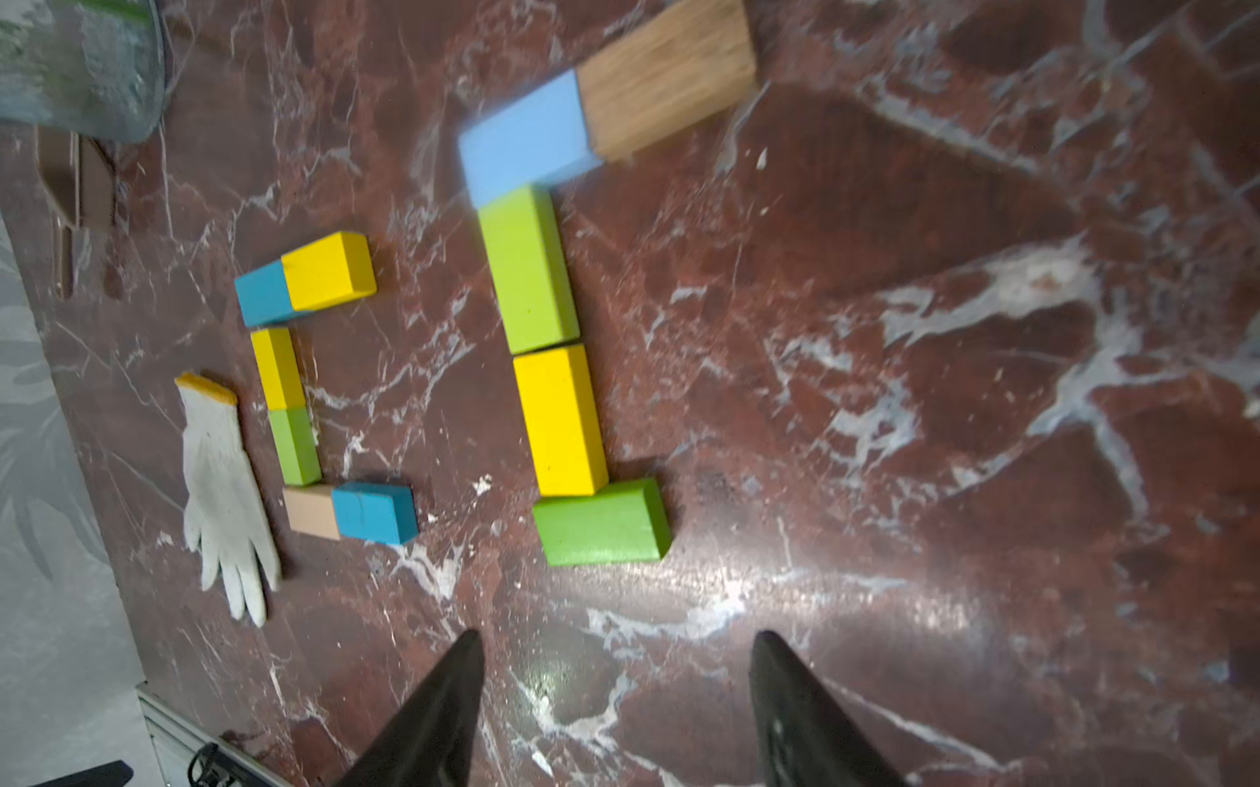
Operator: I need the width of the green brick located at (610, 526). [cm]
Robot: Around 3.0 cm.
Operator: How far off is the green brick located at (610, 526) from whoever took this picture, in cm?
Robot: Around 19.0 cm.
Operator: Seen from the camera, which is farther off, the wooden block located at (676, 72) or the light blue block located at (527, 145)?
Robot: The light blue block.
